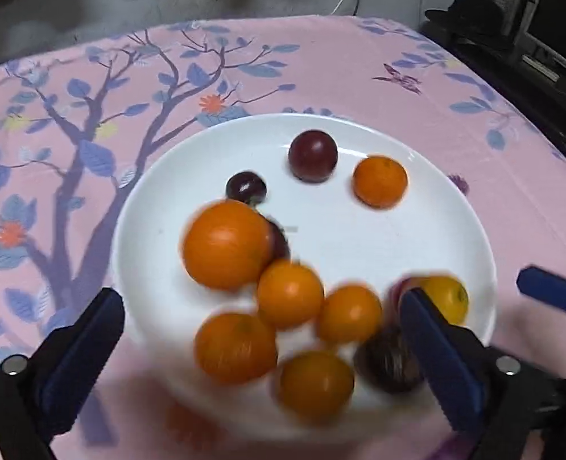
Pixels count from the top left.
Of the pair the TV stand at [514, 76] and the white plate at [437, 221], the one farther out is the TV stand.
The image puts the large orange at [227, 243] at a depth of 174 mm.
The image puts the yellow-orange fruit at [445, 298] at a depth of 181 mm.
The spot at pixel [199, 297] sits 209 mm from the camera.
